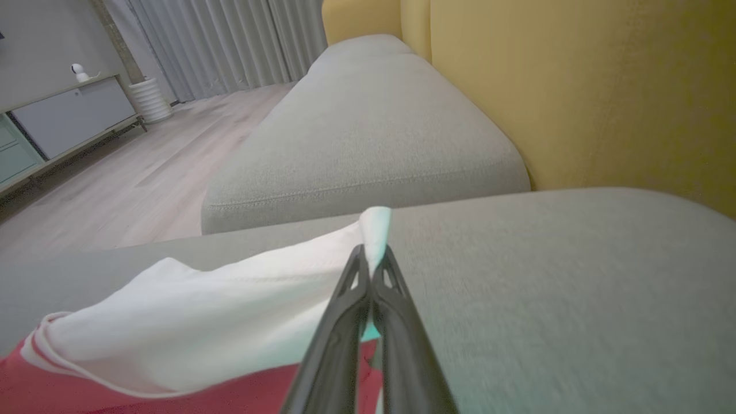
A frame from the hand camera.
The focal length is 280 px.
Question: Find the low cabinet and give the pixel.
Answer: (74, 115)

